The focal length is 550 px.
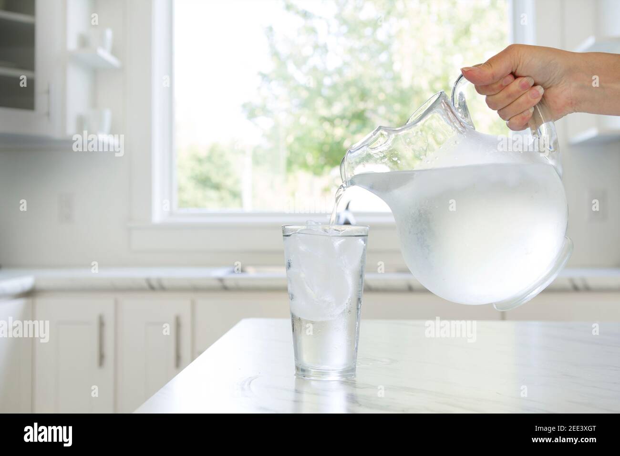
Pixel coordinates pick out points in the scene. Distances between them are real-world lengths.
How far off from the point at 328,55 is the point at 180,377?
210 centimetres

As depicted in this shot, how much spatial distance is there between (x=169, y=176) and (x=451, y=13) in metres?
1.41

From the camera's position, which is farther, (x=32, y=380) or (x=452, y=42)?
(x=452, y=42)

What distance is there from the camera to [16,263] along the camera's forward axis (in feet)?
7.58

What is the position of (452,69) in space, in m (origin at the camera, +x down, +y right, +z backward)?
(-0.69, 0.62, -2.39)

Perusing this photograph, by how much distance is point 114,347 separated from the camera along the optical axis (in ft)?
5.65

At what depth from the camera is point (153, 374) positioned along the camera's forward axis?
171 centimetres

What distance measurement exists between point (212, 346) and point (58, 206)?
1.90m

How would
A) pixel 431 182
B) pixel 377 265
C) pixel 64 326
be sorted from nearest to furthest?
1. pixel 431 182
2. pixel 64 326
3. pixel 377 265

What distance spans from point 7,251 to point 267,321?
1.86 m

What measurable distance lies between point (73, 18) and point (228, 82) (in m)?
0.67

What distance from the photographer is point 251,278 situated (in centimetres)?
169

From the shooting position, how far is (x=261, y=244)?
2.27 m

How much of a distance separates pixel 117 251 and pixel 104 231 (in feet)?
0.33

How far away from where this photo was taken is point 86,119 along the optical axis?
2098 millimetres

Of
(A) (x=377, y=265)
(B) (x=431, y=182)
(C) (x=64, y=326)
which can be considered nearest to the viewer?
(B) (x=431, y=182)

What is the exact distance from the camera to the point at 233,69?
8.10 feet

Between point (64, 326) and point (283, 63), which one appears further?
point (283, 63)

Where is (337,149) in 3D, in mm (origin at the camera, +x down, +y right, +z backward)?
(-347, 120, -2434)

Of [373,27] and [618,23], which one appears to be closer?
[618,23]

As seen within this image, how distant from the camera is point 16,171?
230cm

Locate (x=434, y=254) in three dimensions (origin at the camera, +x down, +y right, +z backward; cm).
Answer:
(3, 12, -52)

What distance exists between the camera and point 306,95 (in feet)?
7.96
